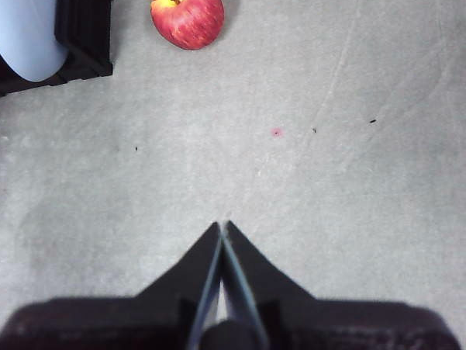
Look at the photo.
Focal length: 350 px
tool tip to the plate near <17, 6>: 29 centimetres
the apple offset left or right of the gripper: 3 centimetres to the left
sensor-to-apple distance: 35 centimetres
